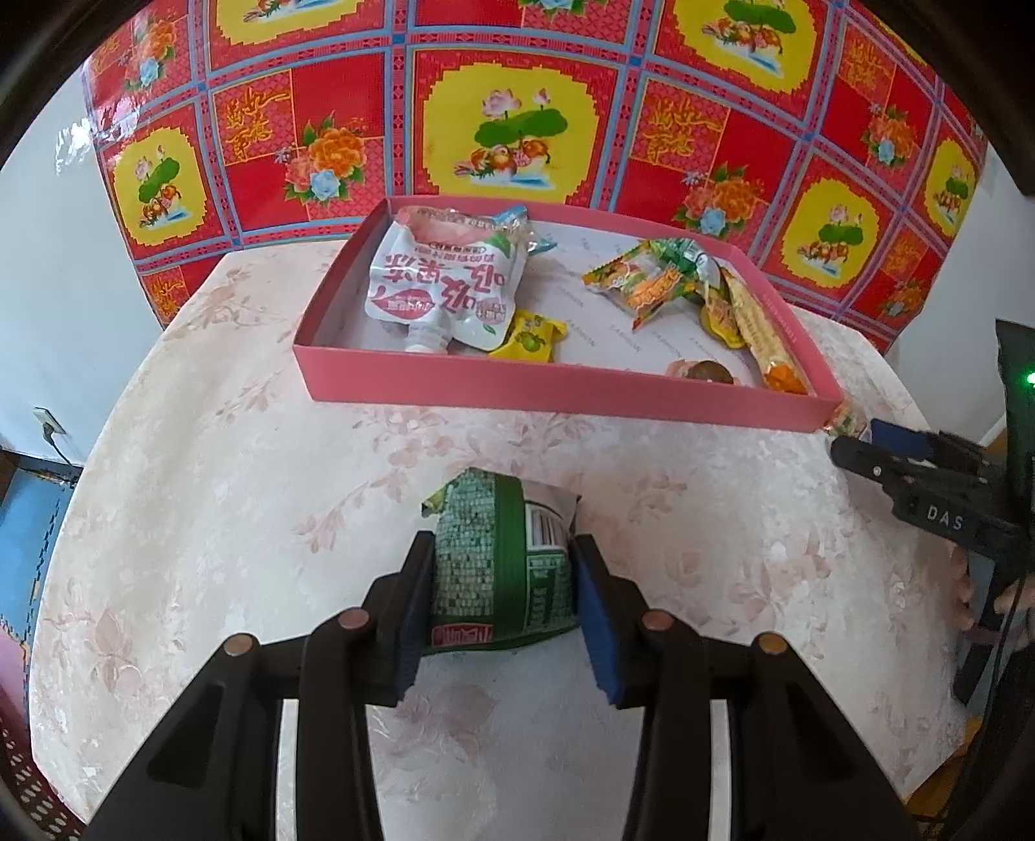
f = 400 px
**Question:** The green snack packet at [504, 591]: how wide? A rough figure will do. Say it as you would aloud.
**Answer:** Thirty-five millimetres

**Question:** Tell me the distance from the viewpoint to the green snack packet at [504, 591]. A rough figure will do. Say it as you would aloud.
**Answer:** Ninety-four millimetres

